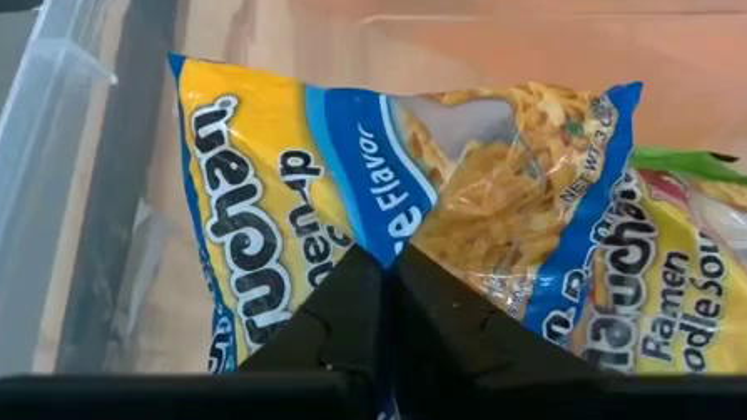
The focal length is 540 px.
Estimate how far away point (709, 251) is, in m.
0.154
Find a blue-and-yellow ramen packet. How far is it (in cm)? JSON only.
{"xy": [350, 181], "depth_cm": 11.3}
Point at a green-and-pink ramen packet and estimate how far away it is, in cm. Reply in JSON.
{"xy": [734, 280], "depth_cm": 15.1}
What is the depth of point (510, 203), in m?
0.117
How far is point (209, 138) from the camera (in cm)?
11.9
